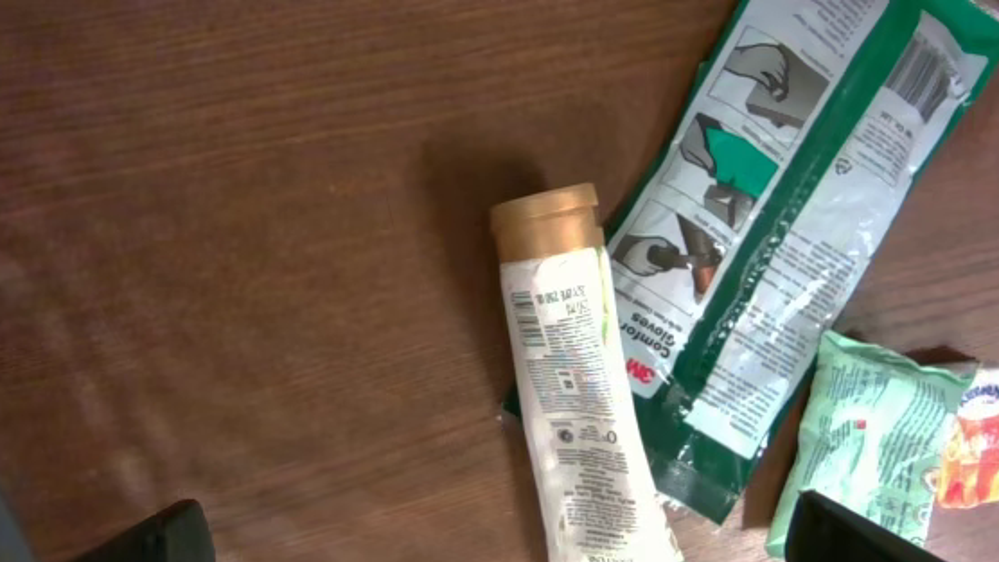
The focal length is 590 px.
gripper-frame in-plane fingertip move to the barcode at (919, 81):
right 8.4in; up 2.1in
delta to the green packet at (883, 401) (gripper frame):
right 7.5in; down 3.5in; forward 6.8in
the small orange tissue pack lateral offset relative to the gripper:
right 10.4in
